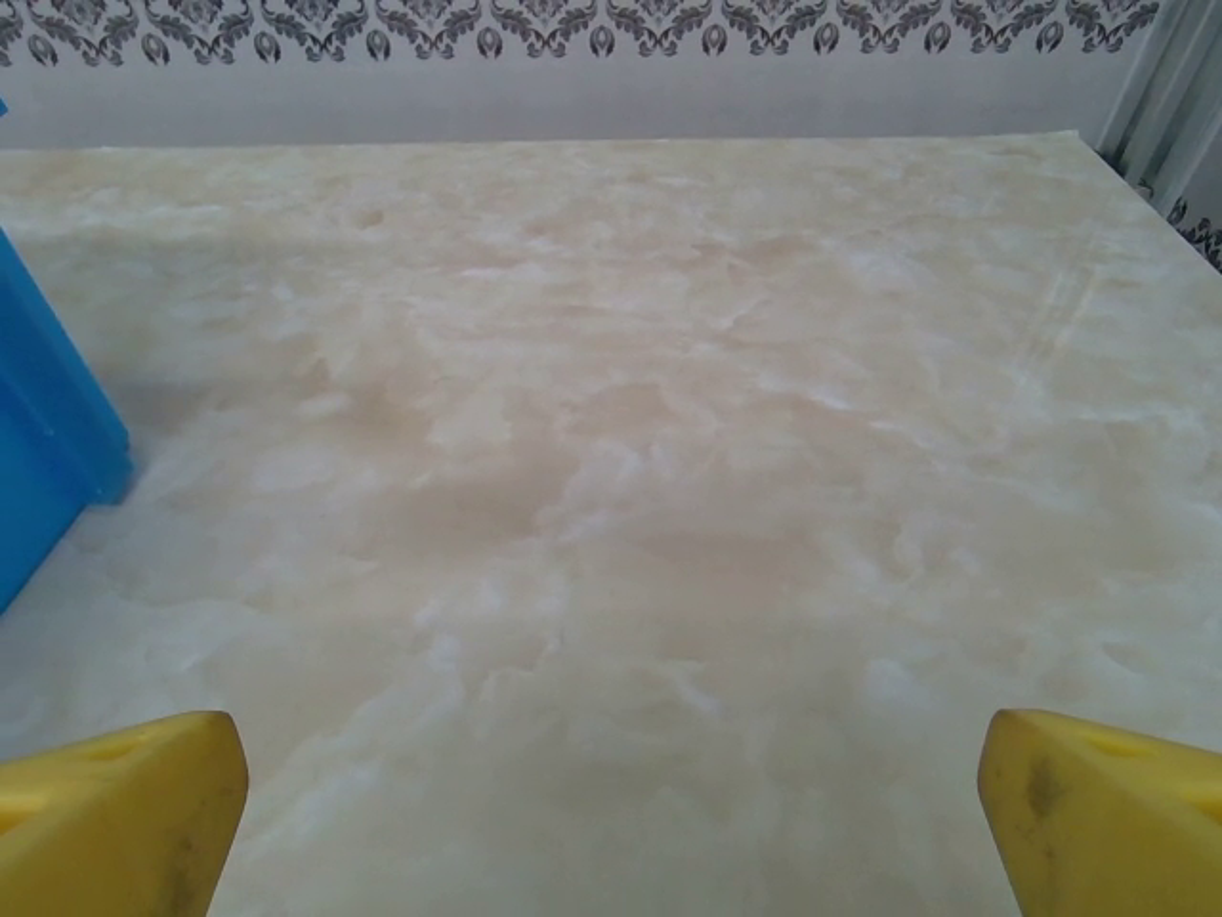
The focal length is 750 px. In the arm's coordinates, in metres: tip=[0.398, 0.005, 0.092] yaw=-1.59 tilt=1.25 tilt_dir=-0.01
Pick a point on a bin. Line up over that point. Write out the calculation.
Bin: pixel (39, 440)
Spot straight below the gripper: below the image
Gap right in the image ≈ -0.158 m
Gap up in the image ≈ 0.109 m
Image right, in the arm's axes = (cos(yaw), sin(yaw)) = (cos(-1.59), sin(-1.59)) = (-0.019, -1.000)
Image up, in the arm's axes = (-sin(yaw), cos(yaw)) = (1.000, -0.019)
Move = gap right · image right + gap up · image up = -0.158 · (-0.019, -1.000) + 0.109 · (1.000, -0.019) = (0.112, 0.156) m
Goal = tip + move = (0.398, 0.005) + (0.112, 0.156) = (0.510, 0.161) m
Distance to move = √(0.112² + 0.156²) = 0.192 m
Lined up before the move (within 0.02 m)? 0.192 ≥ 0.02, so no
